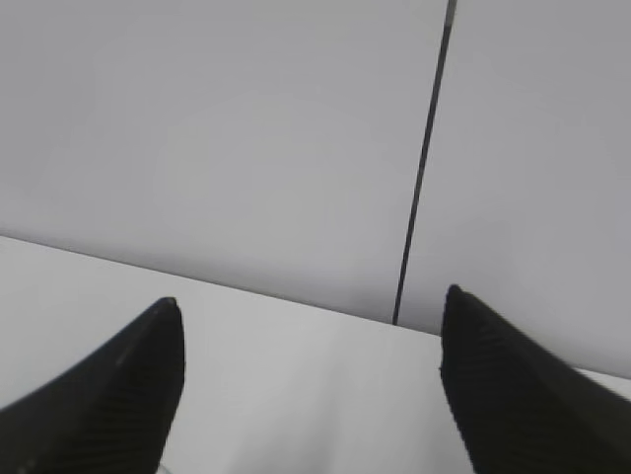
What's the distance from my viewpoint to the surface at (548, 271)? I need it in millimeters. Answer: 335 millimeters.
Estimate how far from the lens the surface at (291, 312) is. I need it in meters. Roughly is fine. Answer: 0.39 meters.
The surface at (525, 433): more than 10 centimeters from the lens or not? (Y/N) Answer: N.
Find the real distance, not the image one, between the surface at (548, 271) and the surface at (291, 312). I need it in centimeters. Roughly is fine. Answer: 19 centimeters.
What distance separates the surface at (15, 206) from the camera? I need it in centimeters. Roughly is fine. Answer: 46 centimeters.
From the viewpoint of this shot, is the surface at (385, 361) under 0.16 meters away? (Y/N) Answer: N.
